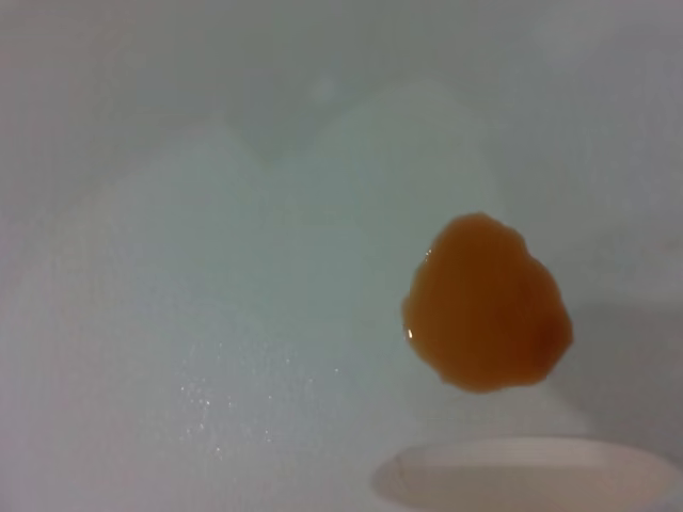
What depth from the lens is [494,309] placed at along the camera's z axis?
0.705 ft

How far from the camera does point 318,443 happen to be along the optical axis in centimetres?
21.1

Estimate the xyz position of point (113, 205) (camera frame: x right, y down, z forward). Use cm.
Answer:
(-8.1, -1.8, 22.5)

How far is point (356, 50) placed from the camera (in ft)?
0.762

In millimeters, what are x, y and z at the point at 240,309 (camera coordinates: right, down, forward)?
(-36, 18, 218)

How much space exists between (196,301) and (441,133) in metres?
0.102

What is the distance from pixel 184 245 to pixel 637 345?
15.5 centimetres

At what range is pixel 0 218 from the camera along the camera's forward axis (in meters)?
0.226

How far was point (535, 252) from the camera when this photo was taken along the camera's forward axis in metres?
0.219

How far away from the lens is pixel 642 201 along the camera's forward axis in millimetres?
220

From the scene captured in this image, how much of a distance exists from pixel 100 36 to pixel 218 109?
0.052m

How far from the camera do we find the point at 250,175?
0.226 meters

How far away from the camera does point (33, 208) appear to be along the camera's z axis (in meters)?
0.226

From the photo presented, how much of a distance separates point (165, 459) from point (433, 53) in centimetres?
16.6

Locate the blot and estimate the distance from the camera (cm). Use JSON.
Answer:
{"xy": [488, 316], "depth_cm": 21.4}
